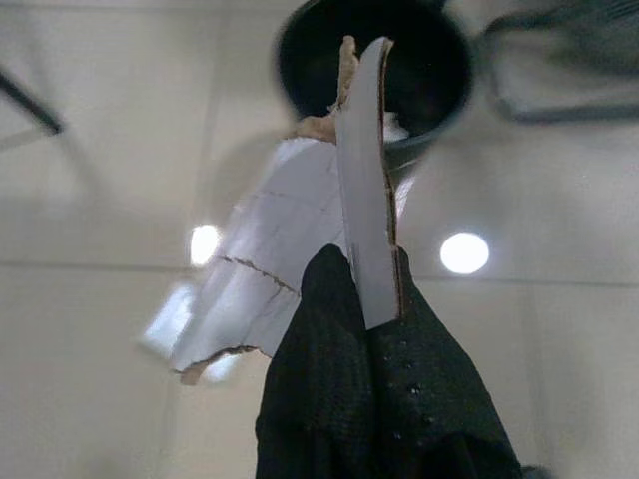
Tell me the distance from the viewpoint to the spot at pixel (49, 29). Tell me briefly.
About 802 millimetres from the camera.
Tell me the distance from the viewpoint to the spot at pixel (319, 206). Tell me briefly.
About 161 millimetres from the camera.
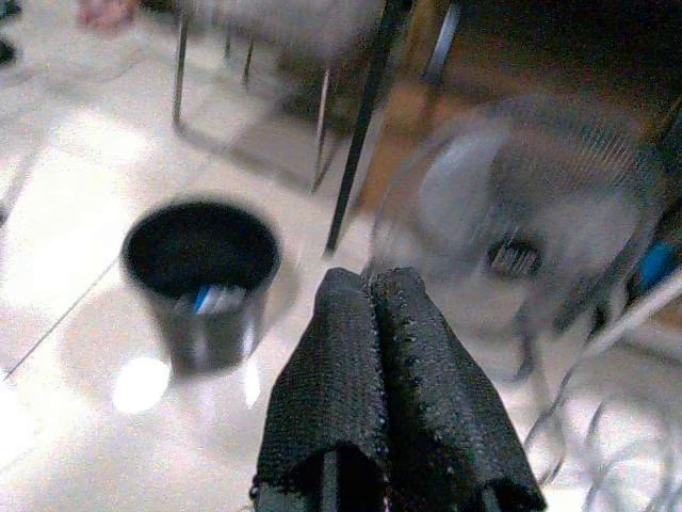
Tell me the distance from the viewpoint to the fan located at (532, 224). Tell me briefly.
About 648 millimetres from the camera.
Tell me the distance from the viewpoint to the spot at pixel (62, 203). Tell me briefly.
About 979 millimetres from the camera.
